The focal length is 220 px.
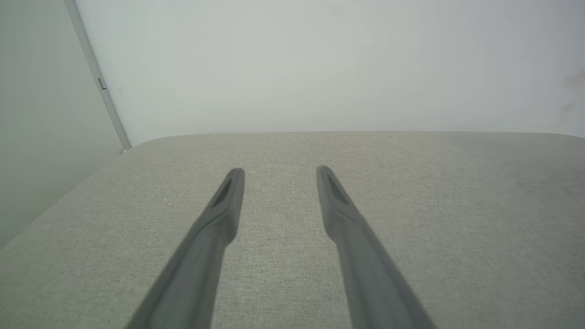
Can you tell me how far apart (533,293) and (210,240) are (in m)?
0.29

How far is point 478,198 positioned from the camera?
0.941 ft

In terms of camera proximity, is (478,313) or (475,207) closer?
(478,313)

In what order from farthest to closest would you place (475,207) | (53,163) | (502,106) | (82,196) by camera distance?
(502,106), (53,163), (82,196), (475,207)

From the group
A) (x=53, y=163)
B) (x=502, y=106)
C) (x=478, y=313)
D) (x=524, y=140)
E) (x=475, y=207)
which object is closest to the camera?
(x=478, y=313)

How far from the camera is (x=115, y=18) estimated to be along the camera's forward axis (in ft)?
1.85

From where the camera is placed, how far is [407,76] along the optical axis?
0.61 metres

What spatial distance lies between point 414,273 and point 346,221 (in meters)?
0.18

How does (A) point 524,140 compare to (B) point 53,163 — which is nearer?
(A) point 524,140

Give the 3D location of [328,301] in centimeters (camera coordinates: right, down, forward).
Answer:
(3.2, 12.6, 19.3)

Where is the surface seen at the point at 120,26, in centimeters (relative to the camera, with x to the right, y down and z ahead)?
(-45.5, -34.7, 57.2)

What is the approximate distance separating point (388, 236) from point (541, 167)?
329 mm

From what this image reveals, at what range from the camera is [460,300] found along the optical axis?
0.19m

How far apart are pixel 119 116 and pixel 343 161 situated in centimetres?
72.8

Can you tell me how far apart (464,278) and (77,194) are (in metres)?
0.52

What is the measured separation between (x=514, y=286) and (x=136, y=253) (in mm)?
372

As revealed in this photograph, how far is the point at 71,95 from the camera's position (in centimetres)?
54.9

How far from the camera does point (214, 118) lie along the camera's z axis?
2.269ft

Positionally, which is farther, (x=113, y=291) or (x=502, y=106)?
(x=502, y=106)

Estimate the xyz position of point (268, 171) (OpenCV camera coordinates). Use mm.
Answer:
(-36, 22, 353)

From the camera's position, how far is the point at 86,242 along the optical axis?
0.25 meters

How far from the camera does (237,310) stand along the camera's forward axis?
18.8 cm

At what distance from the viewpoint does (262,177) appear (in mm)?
338
